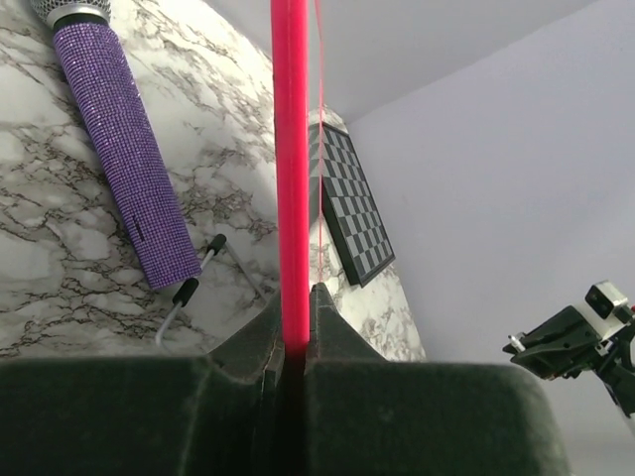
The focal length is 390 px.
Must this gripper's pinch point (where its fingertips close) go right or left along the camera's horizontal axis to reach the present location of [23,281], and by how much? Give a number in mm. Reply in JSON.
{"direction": "left", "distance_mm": 150}

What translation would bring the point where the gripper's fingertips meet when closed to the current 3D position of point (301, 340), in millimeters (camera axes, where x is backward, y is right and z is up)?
(61, 2, -4)

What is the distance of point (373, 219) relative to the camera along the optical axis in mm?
858

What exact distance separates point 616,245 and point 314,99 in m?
0.73

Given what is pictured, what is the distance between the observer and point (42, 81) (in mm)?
254

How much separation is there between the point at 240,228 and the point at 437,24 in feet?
2.03

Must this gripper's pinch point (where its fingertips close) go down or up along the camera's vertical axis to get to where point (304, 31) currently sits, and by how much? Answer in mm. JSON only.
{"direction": "up", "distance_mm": 55}

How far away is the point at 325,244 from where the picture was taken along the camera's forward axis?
607 mm

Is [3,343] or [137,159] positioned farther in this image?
[137,159]

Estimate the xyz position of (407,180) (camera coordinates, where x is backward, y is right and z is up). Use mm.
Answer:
(-1021, 229, 162)

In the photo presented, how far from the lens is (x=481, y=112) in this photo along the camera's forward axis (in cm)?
94.9

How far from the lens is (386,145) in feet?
3.42

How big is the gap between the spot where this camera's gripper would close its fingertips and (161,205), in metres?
0.16

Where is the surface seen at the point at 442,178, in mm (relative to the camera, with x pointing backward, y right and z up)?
(-987, 310, 162)

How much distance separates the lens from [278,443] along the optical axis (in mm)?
72

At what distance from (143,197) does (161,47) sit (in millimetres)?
219

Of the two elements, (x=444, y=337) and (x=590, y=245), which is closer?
(x=590, y=245)

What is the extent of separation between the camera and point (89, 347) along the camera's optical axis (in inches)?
8.76

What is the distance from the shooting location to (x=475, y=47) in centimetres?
87.7

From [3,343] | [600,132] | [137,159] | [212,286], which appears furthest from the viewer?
[600,132]

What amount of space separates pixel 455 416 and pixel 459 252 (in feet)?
3.28

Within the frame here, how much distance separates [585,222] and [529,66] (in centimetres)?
38.6

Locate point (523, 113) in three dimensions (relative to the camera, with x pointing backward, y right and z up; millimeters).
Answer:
(-913, 482, 306)

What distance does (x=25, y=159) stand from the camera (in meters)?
0.23

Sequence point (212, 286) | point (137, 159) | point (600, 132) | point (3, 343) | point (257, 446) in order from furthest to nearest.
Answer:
point (600, 132), point (212, 286), point (137, 159), point (3, 343), point (257, 446)

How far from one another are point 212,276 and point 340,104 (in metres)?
0.73

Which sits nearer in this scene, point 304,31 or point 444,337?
point 304,31
